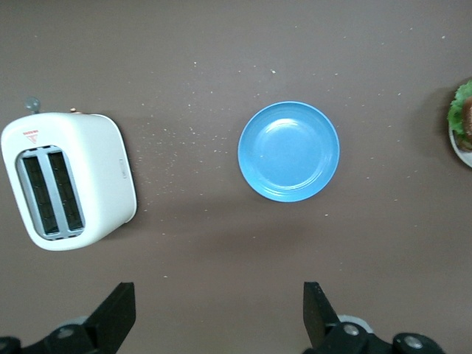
You're looking through the wrist camera. How would you move to aim straight at the white toaster?
Answer:
Slide 0.255 meters left and 0.068 meters up.
Left or right: which way must the jaws travel to line up with the blue plate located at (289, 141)?
Answer:
right
Tell me how much farther the gripper must advance to line up with the blue plate.
Answer:
0.420 meters forward.
How far forward until the jaws are level with the white toaster?
Answer:
0.279 meters.
Give the up/down error between the gripper's forward axis and the blue plate, measured in the wrist camera view.
Answer:
You need 0.102 meters up.
